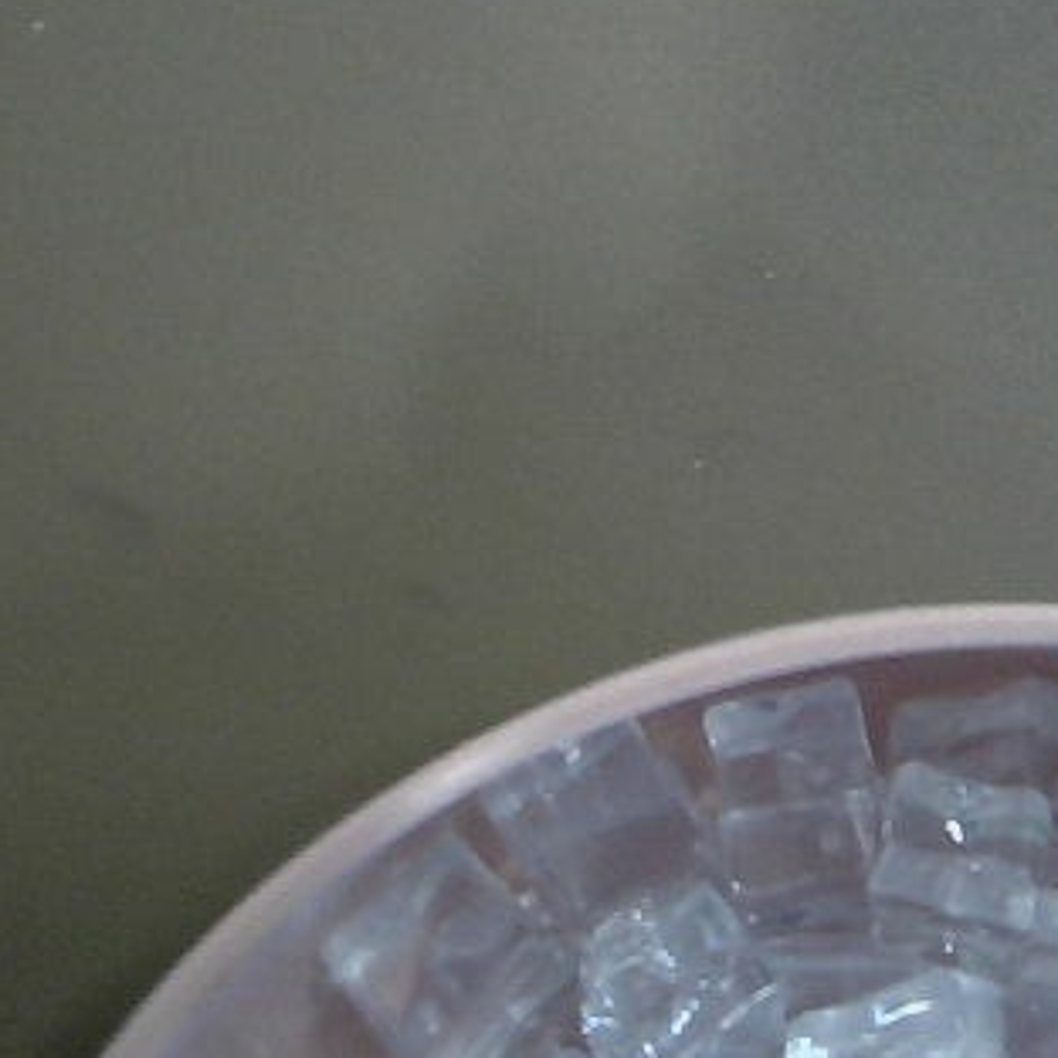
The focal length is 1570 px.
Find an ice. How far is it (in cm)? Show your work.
Pixel: (679, 1002)
Endpoints: (594, 1050), (763, 965)
Apparent size = √((763 - 594)² + (1050 - 965)²) = 189 px
Real size ≈ 2.3 cm
Distance = focal length × real size / apparent size = 1570 × 2.3 / 189 = 19.1 cm
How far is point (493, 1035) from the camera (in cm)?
19.5
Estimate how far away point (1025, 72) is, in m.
0.234
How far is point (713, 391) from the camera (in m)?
0.236
